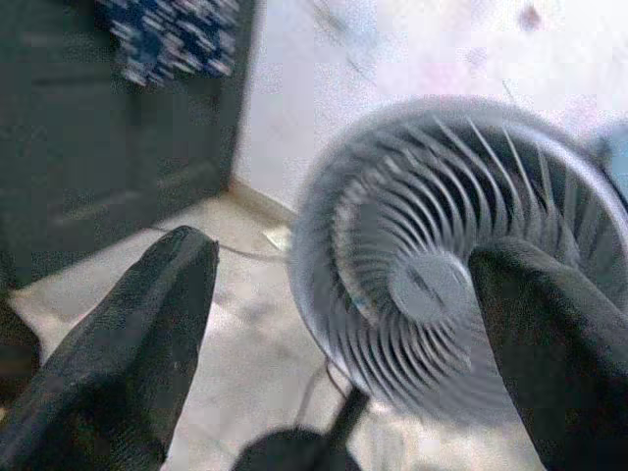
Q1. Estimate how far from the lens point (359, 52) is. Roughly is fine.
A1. Maybe 111 centimetres.

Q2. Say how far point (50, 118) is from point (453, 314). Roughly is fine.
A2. That's roughly 91 centimetres.

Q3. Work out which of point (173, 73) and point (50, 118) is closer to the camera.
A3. That's point (50, 118).

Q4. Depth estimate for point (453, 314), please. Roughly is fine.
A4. I'd say 30 centimetres.

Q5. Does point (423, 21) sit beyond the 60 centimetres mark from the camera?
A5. yes

